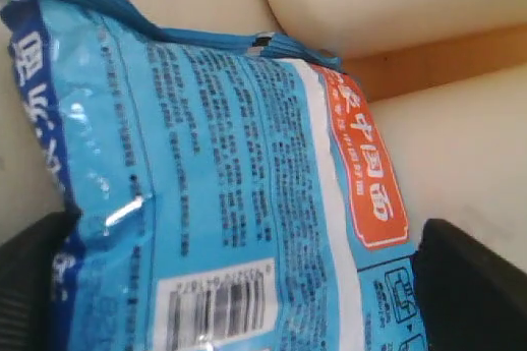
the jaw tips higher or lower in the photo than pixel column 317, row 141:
Lower.
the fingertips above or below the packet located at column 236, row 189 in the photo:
Below.
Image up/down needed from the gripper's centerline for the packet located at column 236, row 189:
Up.
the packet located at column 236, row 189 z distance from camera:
12 centimetres.
